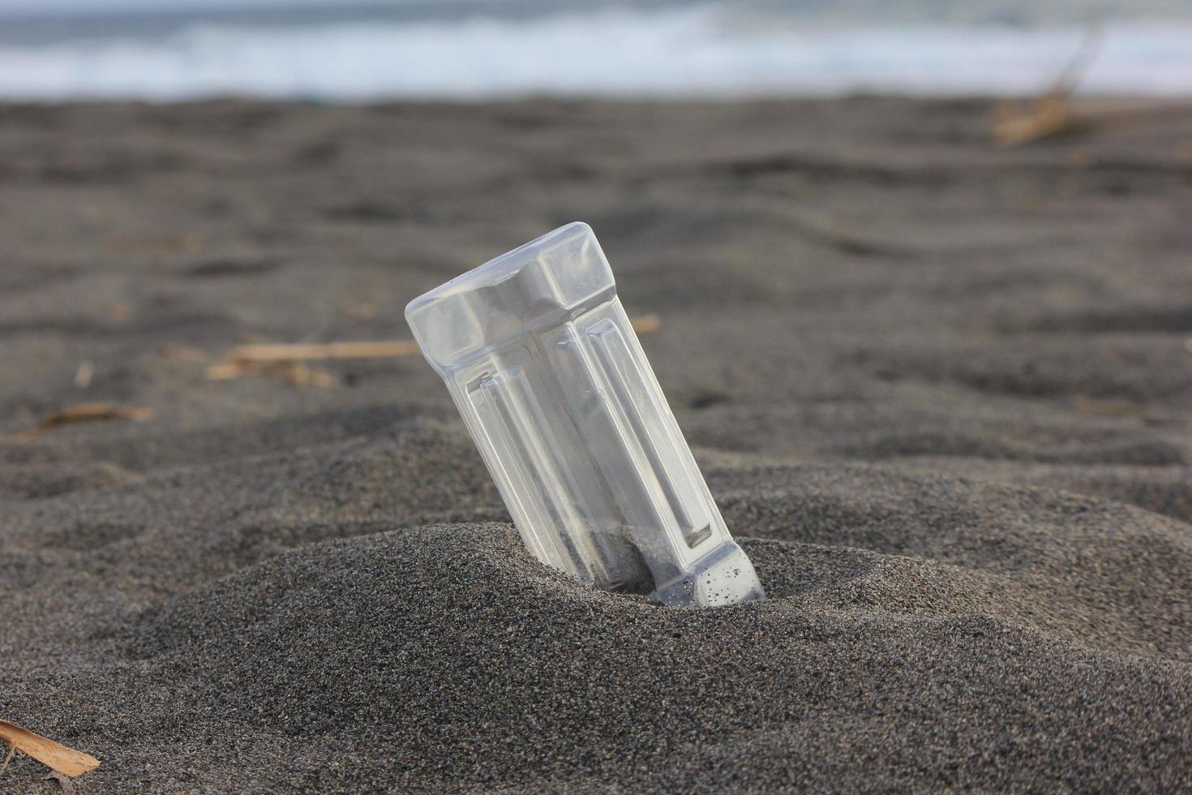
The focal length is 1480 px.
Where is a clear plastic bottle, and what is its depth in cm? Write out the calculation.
Location: (577, 423)
Edge pixels: (481, 266), (702, 606)
Size in pixels = sqrt((702 - 481)**2 + (606 - 266)**2) = 406 px
Real size ~ 12.8 cm
Distance from the camera = focal length * real size / size in pixels = 1480 * 12.8 / 406 = 46.7 cm
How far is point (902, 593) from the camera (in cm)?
47.9
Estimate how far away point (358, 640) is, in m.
0.461
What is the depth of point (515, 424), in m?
0.468
